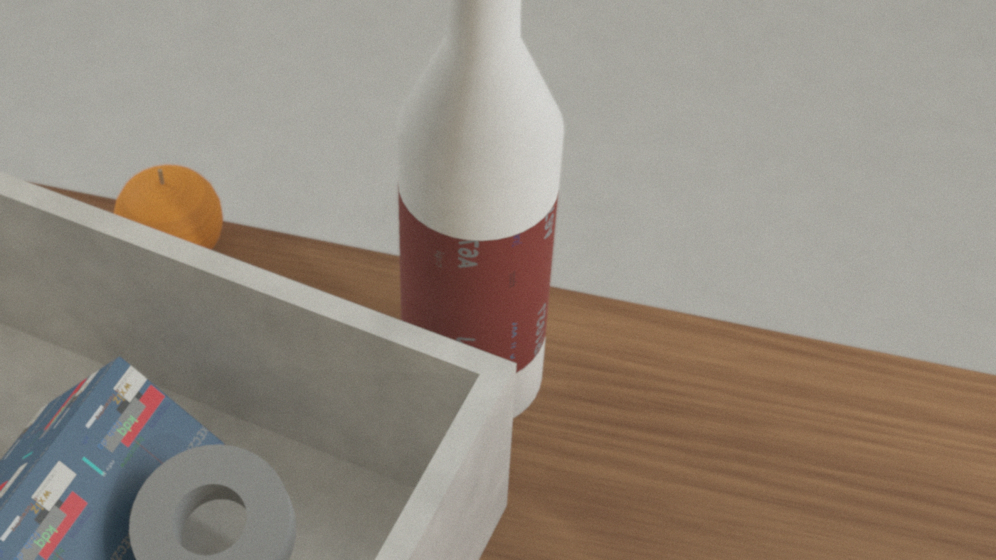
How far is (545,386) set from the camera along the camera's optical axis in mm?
845

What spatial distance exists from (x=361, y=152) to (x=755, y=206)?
57.3cm

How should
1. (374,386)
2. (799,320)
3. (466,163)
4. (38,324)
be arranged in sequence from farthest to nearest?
(799,320) > (38,324) > (374,386) > (466,163)

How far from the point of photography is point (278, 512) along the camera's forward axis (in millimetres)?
665

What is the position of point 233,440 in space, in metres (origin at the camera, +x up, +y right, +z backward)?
(-0.084, -0.138, -0.812)

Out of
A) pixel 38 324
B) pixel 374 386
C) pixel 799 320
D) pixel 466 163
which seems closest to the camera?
pixel 466 163

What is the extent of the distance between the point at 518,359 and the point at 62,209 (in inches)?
9.31

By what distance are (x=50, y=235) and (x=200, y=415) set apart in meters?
0.12

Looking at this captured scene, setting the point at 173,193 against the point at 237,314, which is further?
the point at 173,193

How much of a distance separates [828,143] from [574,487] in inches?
62.99

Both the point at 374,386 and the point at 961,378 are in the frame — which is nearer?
the point at 374,386

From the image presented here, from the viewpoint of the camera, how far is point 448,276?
0.73 m

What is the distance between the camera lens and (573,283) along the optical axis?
2.12m

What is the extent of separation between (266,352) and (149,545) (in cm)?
13.2

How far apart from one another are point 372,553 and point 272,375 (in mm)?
102

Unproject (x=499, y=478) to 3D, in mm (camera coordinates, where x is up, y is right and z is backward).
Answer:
(-96, 1, -756)

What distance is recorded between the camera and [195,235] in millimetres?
858

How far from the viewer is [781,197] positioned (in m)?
2.23

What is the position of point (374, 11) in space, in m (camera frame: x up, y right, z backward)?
(0.426, -0.195, -2.468)

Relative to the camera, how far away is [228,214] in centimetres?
217.8

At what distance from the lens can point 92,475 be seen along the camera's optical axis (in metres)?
0.68

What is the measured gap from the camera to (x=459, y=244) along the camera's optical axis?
71.4 centimetres
